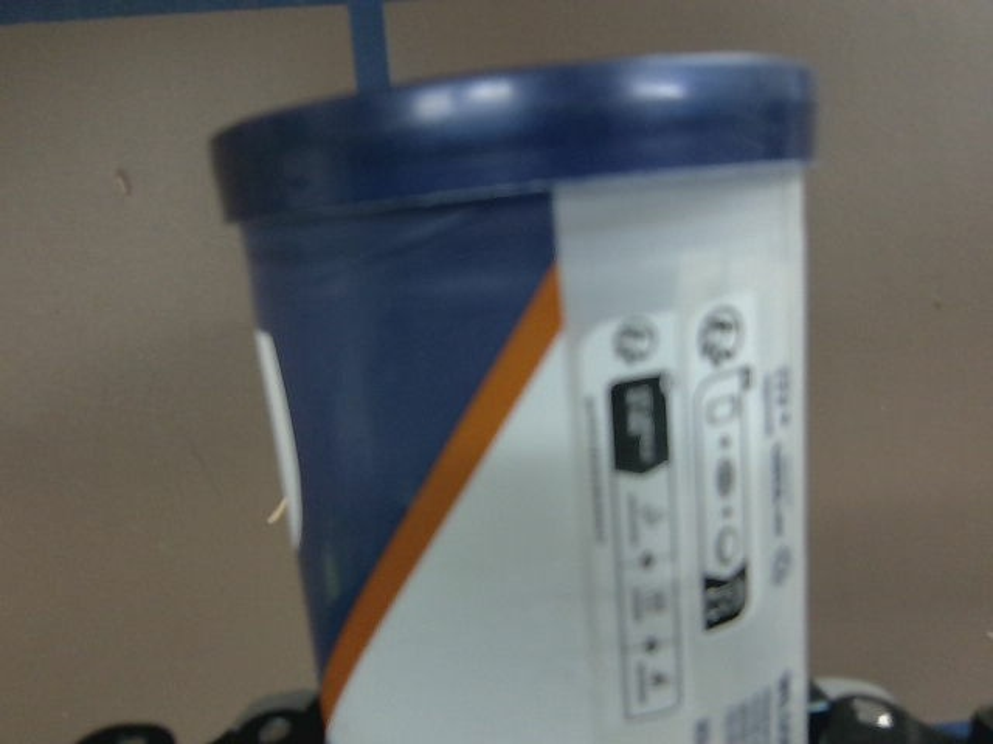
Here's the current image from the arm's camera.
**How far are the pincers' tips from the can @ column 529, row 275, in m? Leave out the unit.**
0.106

